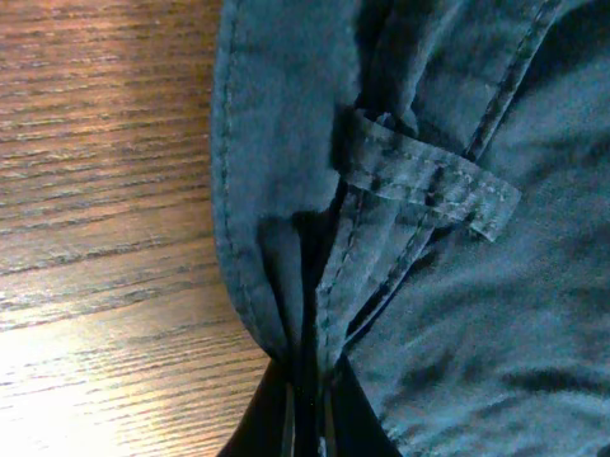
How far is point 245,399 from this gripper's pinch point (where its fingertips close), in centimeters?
1.9

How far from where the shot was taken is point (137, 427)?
9.8cm

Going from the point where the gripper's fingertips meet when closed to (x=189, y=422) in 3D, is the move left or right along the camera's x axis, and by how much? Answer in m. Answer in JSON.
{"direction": "left", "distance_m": 0.029}

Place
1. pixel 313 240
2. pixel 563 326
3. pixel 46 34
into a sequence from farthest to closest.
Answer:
pixel 563 326, pixel 313 240, pixel 46 34

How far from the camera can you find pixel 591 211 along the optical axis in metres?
0.114

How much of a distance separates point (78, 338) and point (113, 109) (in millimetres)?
49

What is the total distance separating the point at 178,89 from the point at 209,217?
0.026 meters

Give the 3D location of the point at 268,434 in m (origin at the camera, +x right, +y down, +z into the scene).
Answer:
(-0.005, 0.031, 0.061)

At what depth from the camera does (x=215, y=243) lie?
88 millimetres

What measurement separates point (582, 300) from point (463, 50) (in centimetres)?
8.3

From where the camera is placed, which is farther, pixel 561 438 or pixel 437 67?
pixel 561 438

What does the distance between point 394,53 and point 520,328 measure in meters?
0.085

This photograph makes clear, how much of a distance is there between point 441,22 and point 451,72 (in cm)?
1.1

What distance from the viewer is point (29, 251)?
8.2 centimetres

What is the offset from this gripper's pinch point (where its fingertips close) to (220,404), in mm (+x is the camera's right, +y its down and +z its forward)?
(-22, 9, 5)

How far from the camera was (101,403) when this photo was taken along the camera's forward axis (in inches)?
3.71

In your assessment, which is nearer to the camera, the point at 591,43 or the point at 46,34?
the point at 46,34

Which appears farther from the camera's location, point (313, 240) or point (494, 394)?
point (494, 394)

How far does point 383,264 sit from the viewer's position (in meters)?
0.100

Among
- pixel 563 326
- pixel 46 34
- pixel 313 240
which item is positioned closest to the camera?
pixel 46 34

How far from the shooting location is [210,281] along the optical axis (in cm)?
9.1

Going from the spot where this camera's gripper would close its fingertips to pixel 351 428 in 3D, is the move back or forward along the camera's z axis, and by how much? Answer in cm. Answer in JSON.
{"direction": "back", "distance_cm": 3.3}

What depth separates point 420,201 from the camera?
0.096 metres

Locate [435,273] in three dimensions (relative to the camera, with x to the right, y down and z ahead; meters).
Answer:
(0.033, 0.012, 0.105)

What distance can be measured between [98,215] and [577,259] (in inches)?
4.92

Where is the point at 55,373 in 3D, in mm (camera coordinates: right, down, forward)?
(-54, 32, 90)

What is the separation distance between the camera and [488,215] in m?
0.103
